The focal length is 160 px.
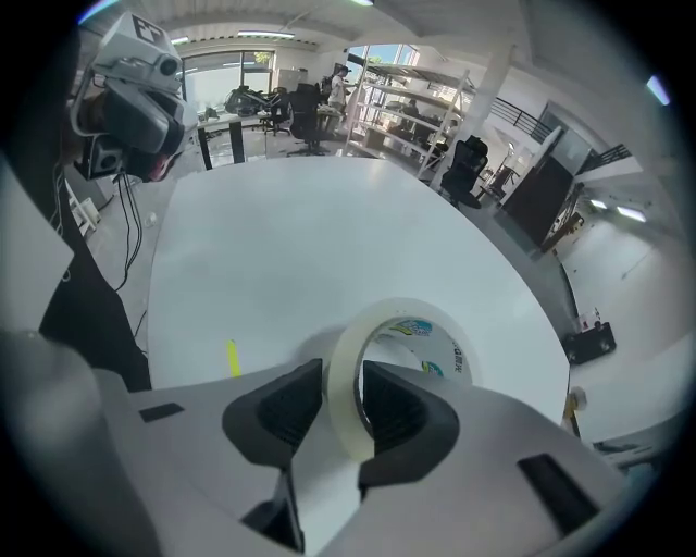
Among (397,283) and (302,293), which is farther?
(397,283)

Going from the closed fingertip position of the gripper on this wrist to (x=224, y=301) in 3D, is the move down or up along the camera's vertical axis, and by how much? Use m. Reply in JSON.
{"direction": "up", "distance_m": 0.027}

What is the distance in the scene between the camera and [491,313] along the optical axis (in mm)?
248

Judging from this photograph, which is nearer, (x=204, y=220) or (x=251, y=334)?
(x=251, y=334)

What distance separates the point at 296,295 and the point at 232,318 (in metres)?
0.081

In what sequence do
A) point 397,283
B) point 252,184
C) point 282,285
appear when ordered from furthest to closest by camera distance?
point 252,184 → point 397,283 → point 282,285

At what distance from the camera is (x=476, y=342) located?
0.211m

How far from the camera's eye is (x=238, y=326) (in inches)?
6.39

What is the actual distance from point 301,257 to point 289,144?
4002 millimetres

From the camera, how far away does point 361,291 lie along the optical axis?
222 millimetres

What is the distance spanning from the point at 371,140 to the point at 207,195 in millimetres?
4186

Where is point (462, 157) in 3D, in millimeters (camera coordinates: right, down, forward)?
(1667, -1748, 1699)

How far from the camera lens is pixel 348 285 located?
0.732 ft

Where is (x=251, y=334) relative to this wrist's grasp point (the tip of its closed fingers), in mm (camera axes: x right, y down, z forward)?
(-95, 6, 55)

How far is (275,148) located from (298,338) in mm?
3848

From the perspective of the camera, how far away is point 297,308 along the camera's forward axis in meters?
0.190

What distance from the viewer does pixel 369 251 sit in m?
0.267

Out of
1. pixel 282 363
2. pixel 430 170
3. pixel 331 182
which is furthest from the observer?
pixel 430 170

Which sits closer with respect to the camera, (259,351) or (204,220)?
(259,351)

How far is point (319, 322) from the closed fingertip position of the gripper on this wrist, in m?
0.084

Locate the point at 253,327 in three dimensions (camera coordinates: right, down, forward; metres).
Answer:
(-0.101, 0.053, 0.166)

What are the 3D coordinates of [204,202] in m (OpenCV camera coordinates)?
(-0.289, -0.160, 0.259)

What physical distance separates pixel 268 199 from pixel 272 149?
138.23 inches

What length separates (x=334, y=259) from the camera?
0.243m

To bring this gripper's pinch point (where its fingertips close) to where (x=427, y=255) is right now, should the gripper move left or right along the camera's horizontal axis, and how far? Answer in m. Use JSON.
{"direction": "right", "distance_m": 0.168}

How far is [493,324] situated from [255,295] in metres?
0.391

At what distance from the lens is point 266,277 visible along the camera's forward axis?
0.203m
